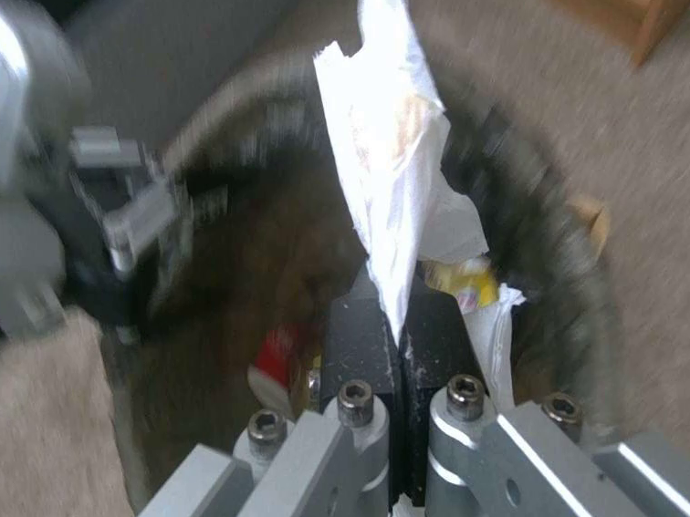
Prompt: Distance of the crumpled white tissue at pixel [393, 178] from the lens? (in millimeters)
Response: 123 mm

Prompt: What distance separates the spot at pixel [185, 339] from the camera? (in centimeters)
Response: 33.3 cm

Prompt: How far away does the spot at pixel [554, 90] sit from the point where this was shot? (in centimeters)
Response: 60.7 cm

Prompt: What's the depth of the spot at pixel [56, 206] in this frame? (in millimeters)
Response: 216 mm

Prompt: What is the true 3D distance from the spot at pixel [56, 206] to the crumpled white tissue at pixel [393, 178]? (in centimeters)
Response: 18.1 cm

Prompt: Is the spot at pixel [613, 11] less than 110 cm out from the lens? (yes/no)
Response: yes

